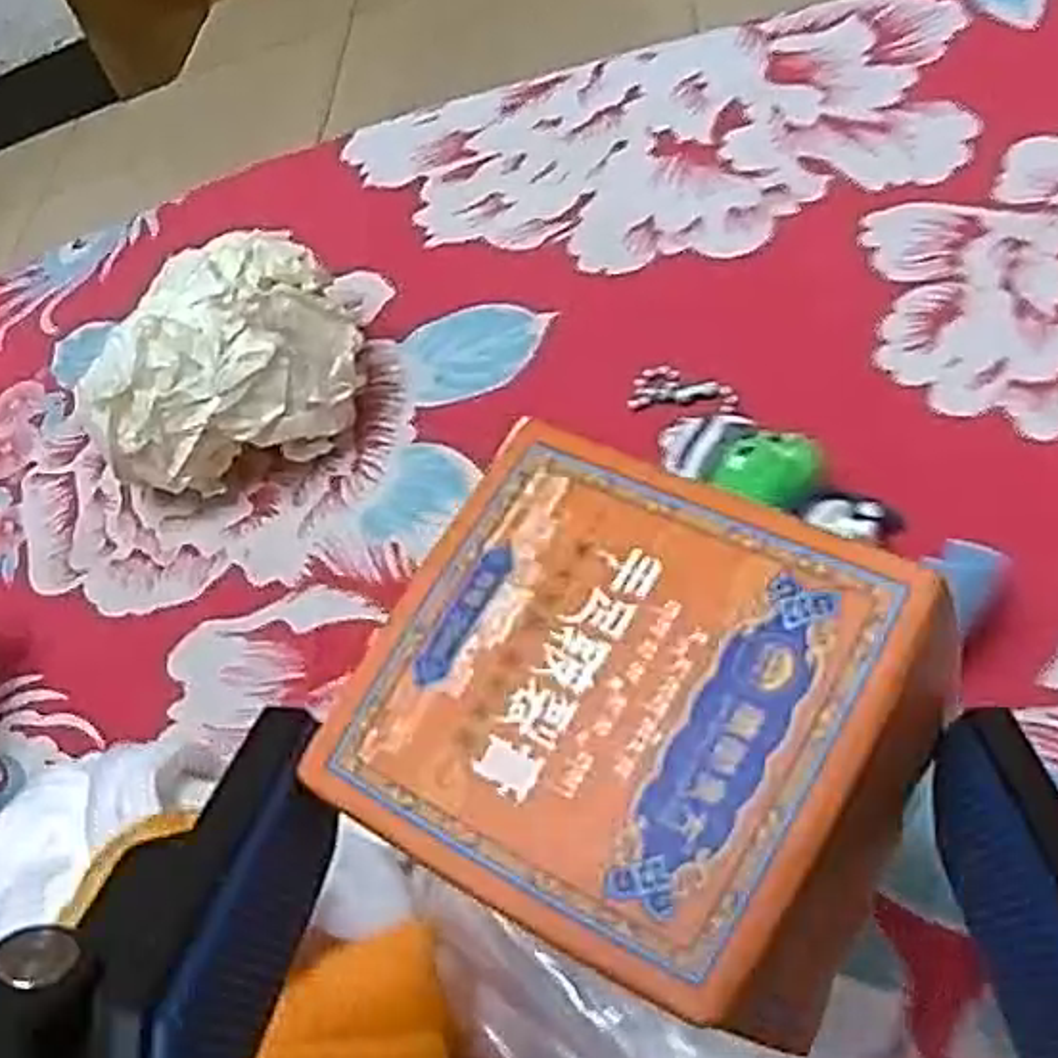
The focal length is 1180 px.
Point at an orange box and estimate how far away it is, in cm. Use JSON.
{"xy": [652, 710], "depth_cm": 9.9}
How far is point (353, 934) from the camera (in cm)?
15.8
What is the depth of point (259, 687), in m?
0.233
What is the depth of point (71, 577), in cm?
26.8
